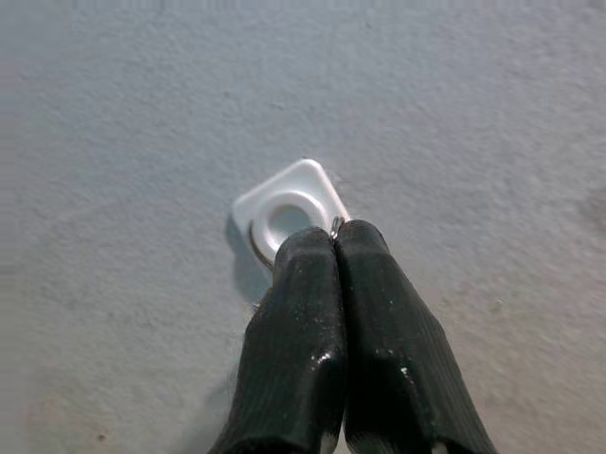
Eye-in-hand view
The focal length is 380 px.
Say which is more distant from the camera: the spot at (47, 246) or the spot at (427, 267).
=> spot at (47, 246)
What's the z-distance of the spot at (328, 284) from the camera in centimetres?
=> 7
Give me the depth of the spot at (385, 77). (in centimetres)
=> 13
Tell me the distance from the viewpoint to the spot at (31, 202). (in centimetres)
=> 18
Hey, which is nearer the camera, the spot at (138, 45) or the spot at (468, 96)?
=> spot at (468, 96)
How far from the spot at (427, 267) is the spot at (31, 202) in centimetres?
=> 18
